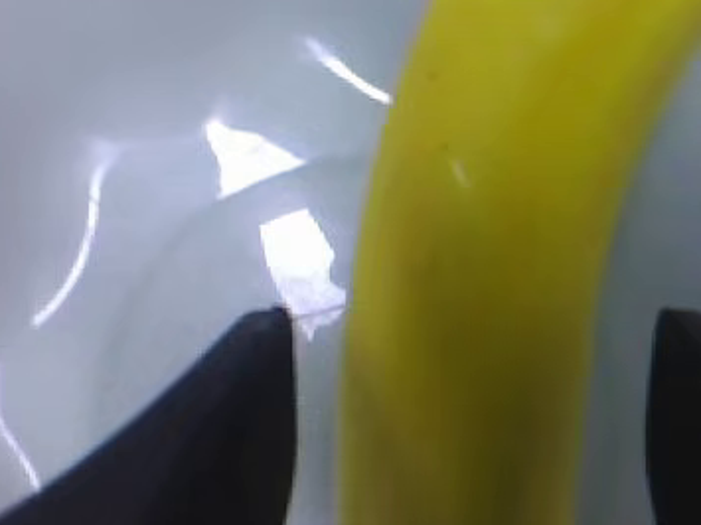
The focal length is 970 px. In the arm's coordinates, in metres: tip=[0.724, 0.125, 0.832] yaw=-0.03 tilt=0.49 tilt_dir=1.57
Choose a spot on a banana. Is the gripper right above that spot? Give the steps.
Banana: pixel (472, 184)
Going straight down, the gripper lands at: (469, 370)
Gap right in the image ~ 0.001 m
Gap up in the image ~ 0.029 m
Image right, in the arm's axes = (cos(yaw), sin(yaw)) = (cos(-0.03), sin(-0.03)) = (1.000, -0.030)
Image up, in the arm's axes = (-sin(yaw), cos(yaw)) = (0.030, 1.000)
Move = gap right * image right + gap up * image up = 0.001 * (1.000, -0.030) + 0.029 * (0.030, 1.000) = (0.002, 0.029) m
Goal = tip + move = (0.724, 0.125) + (0.002, 0.029) = (0.726, 0.154) m
Length of the move = sqrt(0.002**2 + 0.029**2) = 0.029 m
Lined up (within 0.02 m)? 0.029 >= 0.02, so no
